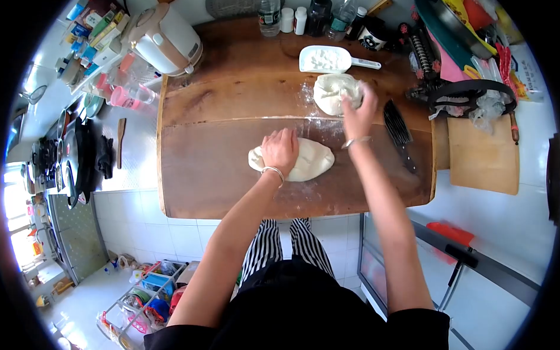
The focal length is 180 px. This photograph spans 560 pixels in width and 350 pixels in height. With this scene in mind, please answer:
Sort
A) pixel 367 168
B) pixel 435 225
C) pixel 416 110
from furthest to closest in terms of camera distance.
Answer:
pixel 435 225 → pixel 416 110 → pixel 367 168

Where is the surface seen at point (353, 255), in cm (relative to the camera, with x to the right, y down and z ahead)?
(61.0, 67.1, 132.7)

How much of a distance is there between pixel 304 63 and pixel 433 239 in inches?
32.77

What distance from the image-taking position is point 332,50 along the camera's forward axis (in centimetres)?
42.7

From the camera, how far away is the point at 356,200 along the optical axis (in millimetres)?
502

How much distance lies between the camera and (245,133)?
1.584 ft

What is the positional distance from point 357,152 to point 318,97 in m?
0.187

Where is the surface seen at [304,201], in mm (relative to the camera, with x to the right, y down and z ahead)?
(68, 73, 499)

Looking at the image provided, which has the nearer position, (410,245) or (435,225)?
(410,245)

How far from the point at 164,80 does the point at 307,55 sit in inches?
18.80

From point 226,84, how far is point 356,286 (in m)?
1.773

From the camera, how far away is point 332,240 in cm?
133.9

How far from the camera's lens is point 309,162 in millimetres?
447

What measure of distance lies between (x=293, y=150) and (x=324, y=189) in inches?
6.10

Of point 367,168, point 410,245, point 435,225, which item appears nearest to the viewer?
point 410,245

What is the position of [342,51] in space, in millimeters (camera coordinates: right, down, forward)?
(178, -360, 416)

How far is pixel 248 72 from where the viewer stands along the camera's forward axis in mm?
471

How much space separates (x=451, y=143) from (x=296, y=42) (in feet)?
2.466

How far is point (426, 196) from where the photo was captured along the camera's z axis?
1.674 feet

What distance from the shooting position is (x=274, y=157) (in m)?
0.426

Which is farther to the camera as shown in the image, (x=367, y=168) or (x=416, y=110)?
(x=416, y=110)

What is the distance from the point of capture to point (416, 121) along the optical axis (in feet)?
1.617
